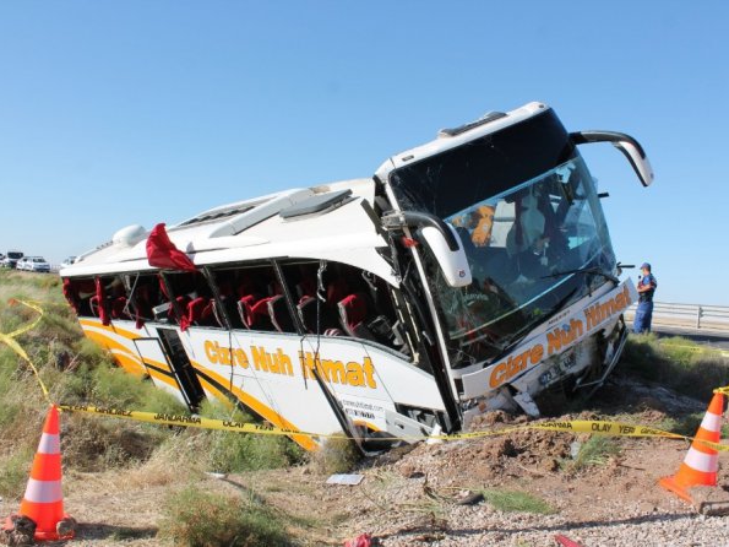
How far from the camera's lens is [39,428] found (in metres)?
9.41

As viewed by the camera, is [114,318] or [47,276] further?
[47,276]

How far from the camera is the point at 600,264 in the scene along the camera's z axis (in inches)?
292

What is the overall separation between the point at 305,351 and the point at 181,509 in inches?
125

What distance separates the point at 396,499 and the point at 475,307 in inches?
70.9

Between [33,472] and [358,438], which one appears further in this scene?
[358,438]

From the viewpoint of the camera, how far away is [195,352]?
32.5 feet

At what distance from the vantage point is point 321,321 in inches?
313

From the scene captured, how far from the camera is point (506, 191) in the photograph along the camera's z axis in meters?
6.76

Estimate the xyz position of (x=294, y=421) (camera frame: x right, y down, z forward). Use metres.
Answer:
(-0.81, 1.71, 8.31)

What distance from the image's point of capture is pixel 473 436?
5.62 m

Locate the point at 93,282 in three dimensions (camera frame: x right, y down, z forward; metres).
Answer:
(-5.00, 0.17, 13.22)

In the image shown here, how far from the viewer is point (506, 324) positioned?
21.2 ft

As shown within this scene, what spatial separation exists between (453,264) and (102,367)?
8980mm

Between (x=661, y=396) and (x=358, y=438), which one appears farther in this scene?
(x=661, y=396)

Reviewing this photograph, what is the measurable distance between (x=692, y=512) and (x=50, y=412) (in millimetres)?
4761

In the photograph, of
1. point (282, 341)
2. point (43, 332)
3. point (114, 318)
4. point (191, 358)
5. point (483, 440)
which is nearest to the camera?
point (483, 440)

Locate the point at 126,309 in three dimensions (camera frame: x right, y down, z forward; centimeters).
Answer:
(-380, 58, 1145)

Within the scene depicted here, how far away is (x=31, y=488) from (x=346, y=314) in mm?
3166

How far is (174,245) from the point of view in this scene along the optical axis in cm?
937

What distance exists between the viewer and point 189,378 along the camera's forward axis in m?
10.5

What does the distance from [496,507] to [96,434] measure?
241 inches

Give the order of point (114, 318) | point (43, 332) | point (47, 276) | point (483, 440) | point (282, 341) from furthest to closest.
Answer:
point (47, 276) > point (43, 332) > point (114, 318) > point (282, 341) > point (483, 440)
